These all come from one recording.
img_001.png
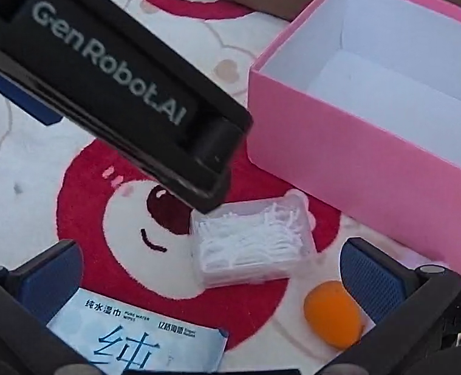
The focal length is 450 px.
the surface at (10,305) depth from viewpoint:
3.0 inches
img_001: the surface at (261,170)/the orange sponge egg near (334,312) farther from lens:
the surface at (261,170)
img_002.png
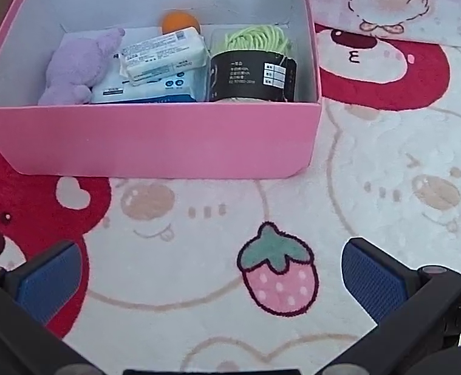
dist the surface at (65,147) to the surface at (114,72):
4.6 inches
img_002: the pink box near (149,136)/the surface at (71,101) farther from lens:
the surface at (71,101)
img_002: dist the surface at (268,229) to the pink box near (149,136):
5.0 inches
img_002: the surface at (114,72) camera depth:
17.5 inches
